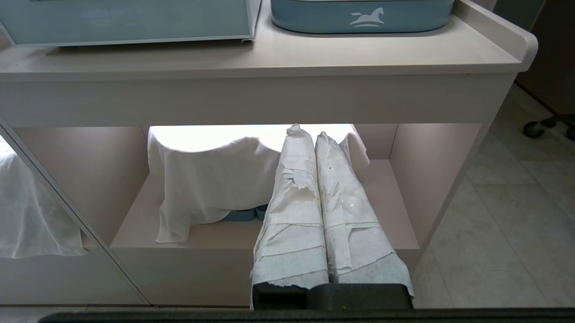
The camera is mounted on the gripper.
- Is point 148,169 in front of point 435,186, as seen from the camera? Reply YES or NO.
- NO
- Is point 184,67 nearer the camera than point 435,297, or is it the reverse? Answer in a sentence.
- The nearer one is point 184,67.
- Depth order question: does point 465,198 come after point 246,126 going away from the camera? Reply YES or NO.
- YES
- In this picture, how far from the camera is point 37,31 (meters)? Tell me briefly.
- Somewhere near 0.44 m.
